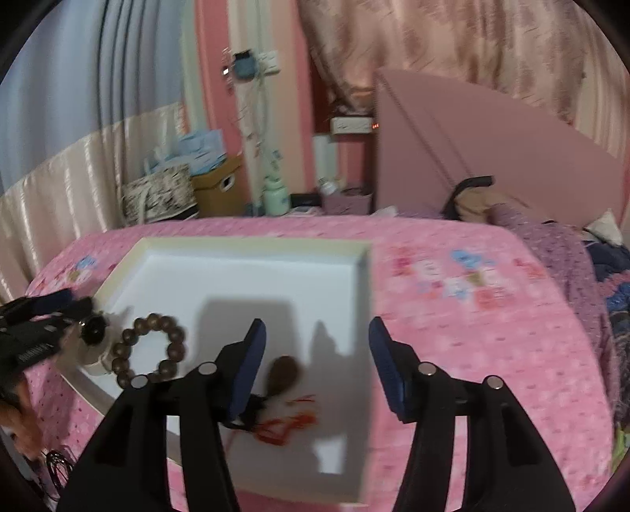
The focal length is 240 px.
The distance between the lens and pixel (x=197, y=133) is 32.6 in.
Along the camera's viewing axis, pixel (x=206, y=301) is 9.7 in out.
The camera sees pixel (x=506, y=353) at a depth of 6.4 in.
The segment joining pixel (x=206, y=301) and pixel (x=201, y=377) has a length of 7.9 in.
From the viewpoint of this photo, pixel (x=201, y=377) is 2.6 in away.
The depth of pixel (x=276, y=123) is 32.7 in.
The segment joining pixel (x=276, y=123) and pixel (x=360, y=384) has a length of 36.5 in.
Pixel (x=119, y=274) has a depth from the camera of 10.0 in.
